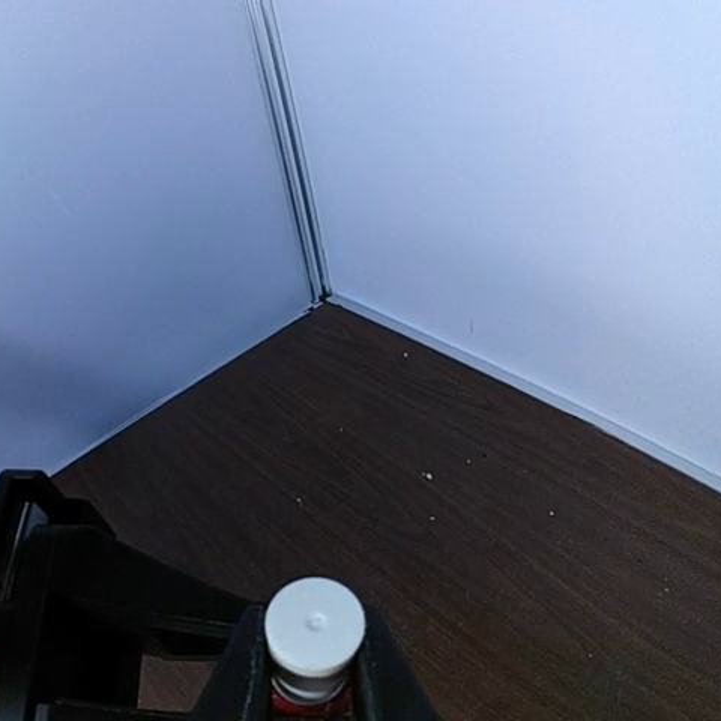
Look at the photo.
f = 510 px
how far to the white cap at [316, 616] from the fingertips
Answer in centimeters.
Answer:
It measures 2.7 centimeters.
